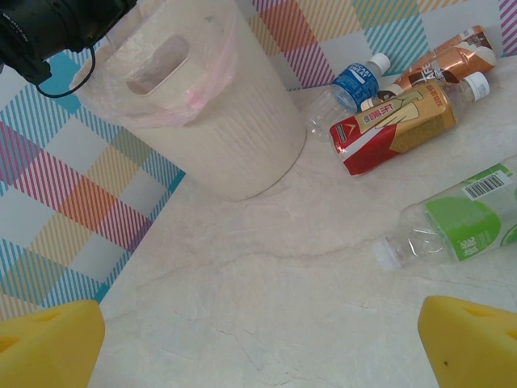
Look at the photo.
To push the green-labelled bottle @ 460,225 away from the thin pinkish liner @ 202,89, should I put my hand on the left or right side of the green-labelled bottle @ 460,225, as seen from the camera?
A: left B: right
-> A
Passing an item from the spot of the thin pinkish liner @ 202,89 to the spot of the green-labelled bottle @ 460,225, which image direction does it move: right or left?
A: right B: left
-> A
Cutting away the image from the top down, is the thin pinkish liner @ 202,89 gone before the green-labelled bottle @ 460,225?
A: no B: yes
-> B
